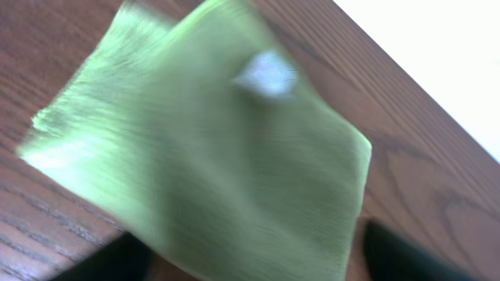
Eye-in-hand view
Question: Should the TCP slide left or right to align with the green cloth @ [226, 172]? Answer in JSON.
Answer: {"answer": "left"}

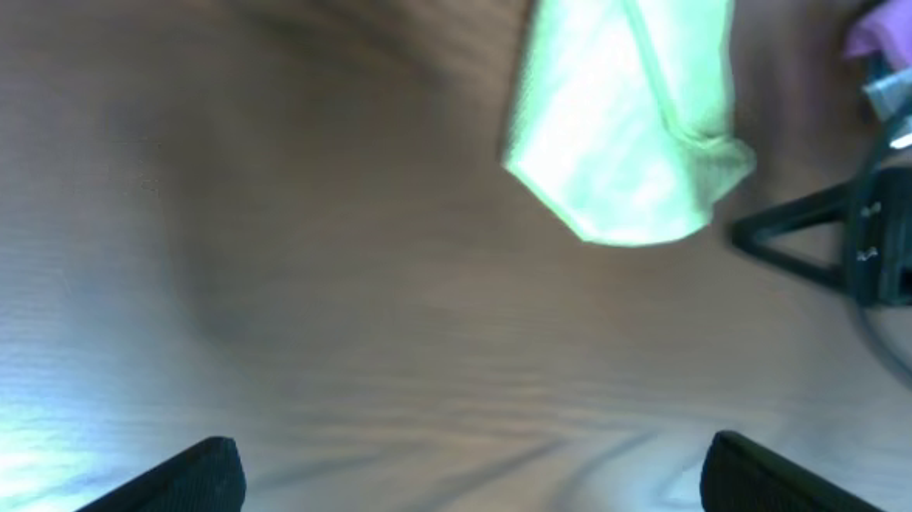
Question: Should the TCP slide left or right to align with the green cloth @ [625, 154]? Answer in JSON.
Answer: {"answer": "right"}

